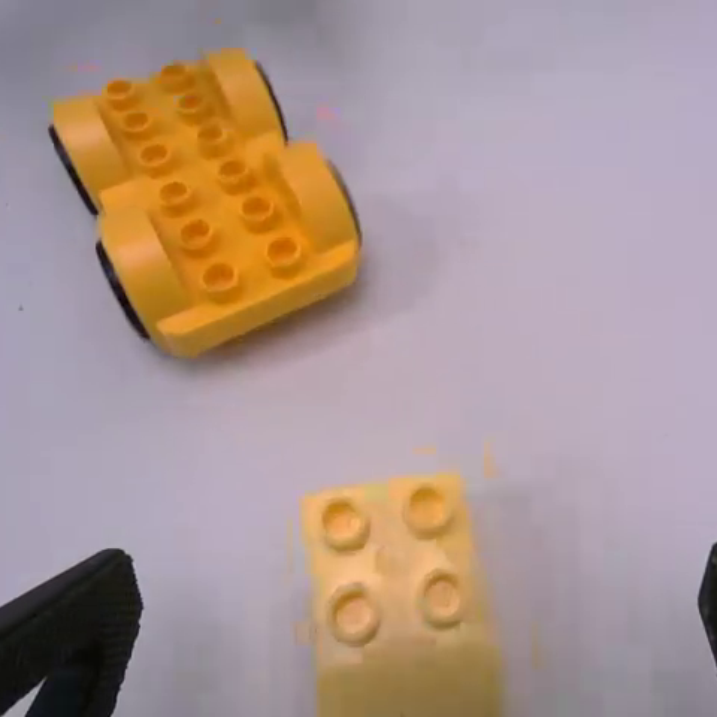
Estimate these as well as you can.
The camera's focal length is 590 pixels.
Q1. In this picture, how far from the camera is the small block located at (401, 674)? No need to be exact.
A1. Around 10 centimeters.

